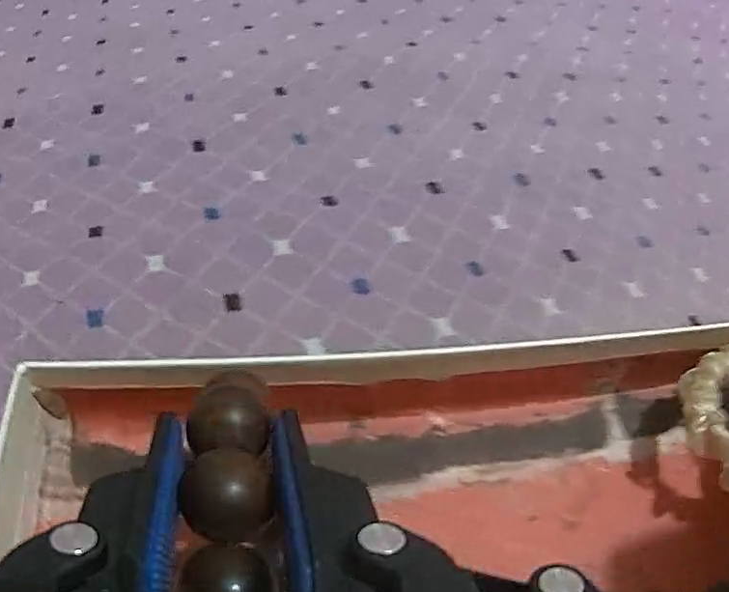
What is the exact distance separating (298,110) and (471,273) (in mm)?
142

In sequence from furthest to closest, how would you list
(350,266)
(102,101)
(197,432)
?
(102,101) > (350,266) > (197,432)

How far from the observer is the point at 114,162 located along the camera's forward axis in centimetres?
27.4

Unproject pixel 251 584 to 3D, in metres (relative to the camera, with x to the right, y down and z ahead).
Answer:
(-0.018, 0.052, 0.097)

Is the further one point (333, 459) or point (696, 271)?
point (696, 271)

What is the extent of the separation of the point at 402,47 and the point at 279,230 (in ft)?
0.68

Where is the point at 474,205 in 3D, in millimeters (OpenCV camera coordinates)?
(55, -43, 286)

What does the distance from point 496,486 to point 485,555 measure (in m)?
0.03

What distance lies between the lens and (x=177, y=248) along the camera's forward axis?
242mm

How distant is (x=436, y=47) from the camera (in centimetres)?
40.1

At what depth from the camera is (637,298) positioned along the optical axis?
0.27m

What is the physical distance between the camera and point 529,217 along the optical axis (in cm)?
28.7

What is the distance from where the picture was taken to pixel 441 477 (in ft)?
0.63

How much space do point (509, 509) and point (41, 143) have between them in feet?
0.94

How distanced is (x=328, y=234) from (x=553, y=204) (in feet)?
0.40

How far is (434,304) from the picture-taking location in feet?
0.80

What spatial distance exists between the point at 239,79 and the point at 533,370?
24.8 centimetres

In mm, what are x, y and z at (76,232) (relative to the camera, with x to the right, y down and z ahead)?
(-126, -28, 240)

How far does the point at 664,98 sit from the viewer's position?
41.1 cm

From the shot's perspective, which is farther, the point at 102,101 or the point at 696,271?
the point at 102,101

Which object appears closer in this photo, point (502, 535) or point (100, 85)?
point (502, 535)

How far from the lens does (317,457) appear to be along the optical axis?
0.621 feet

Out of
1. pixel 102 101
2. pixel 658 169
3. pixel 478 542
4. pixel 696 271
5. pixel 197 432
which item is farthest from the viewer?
pixel 658 169
